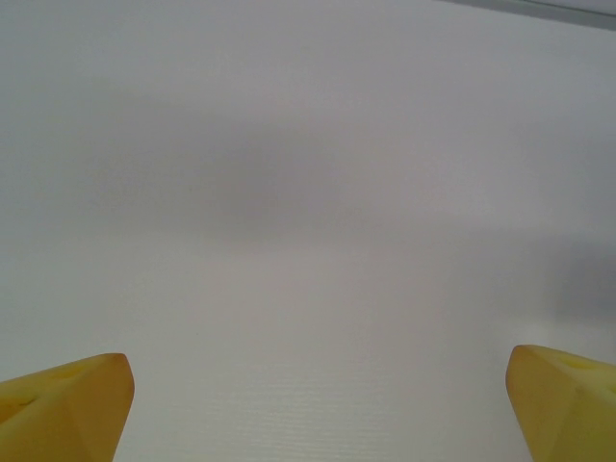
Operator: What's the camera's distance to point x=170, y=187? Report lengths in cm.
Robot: 28.0 centimeters
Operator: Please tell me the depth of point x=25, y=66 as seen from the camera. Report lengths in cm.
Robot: 29.5 centimeters
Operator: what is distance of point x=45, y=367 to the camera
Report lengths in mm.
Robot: 229 millimeters
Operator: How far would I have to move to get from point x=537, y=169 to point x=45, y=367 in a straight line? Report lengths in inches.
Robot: 16.1 inches
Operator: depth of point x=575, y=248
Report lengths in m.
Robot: 0.317 meters
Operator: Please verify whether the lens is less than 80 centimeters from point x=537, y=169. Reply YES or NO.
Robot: YES
